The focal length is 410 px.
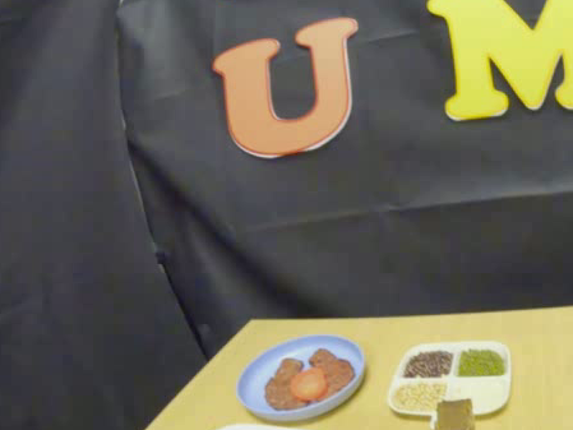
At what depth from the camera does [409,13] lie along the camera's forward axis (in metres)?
0.677

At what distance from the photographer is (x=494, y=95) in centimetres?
65.3

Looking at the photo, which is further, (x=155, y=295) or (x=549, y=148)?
(x=155, y=295)

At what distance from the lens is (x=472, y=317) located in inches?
24.52

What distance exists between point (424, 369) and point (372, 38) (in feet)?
2.184

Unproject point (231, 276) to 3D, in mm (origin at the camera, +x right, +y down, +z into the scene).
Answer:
(-132, 151, 938)

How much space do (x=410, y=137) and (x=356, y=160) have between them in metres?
0.112

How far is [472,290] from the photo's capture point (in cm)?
73.7

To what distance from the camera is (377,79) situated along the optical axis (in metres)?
0.730

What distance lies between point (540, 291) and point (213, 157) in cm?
75.6

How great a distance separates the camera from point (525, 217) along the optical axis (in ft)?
2.183

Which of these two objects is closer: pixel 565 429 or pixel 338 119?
pixel 565 429

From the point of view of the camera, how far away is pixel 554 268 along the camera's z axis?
65.7 centimetres

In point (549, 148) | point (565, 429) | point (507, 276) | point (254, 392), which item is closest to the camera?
point (565, 429)

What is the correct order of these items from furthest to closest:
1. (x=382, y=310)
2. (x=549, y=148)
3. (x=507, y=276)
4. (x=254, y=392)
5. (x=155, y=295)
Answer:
(x=155, y=295) → (x=382, y=310) → (x=507, y=276) → (x=549, y=148) → (x=254, y=392)

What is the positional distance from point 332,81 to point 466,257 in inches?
18.74

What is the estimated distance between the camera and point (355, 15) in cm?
72.1

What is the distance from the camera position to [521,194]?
0.663 meters

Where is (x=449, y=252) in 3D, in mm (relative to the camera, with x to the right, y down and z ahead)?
(312, 81, 742)

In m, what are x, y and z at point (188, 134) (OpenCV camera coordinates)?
(-0.236, -0.203, 0.892)

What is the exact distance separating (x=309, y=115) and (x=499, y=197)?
40.9cm

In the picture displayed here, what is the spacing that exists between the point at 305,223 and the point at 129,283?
1.418 ft

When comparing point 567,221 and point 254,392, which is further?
point 567,221
